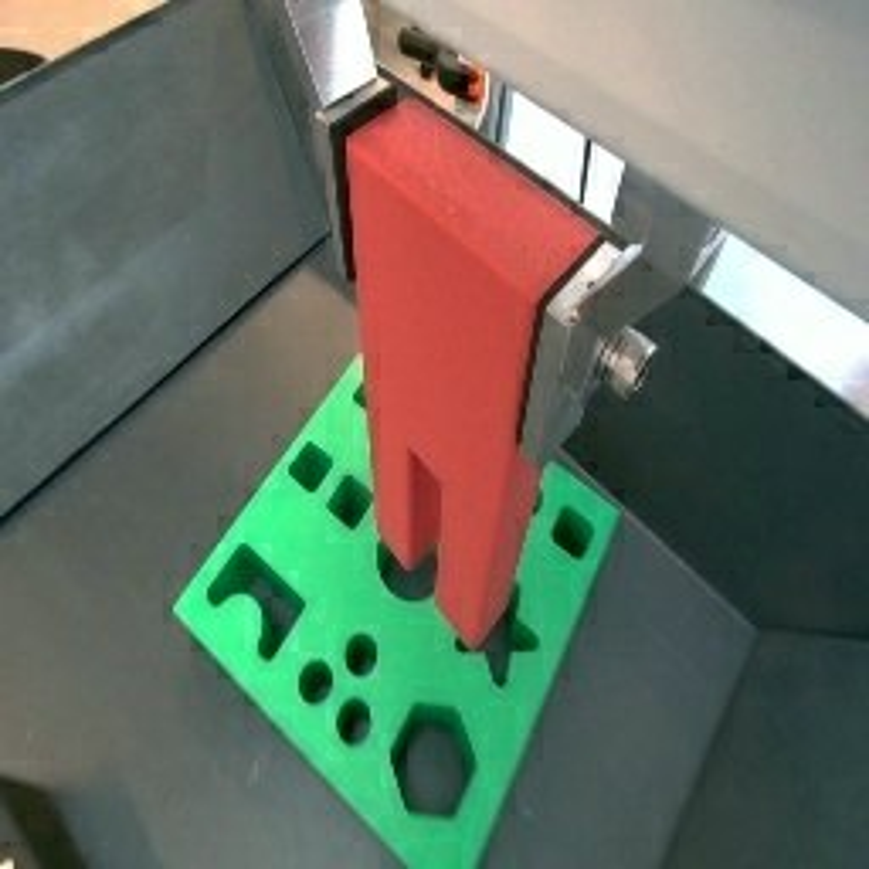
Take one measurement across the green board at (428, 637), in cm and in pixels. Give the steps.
True size ≈ 23.5 cm
Opposite edges: (228, 530), (542, 698)
Apparent size = √((542 − 228)² + (698 − 530)²) = 356 px
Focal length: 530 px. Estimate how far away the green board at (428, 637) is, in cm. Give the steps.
Distance = focal length × true size / apparent size = 530 × 23.5 / 356 = 35.0 cm
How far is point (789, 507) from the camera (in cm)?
36.1
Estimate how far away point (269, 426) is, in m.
0.48
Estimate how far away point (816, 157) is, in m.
0.06
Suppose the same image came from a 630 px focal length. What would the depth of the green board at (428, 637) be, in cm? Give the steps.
Distance = focal length × true size / apparent size = 630 × 23.5 / 356 = 41.6 cm
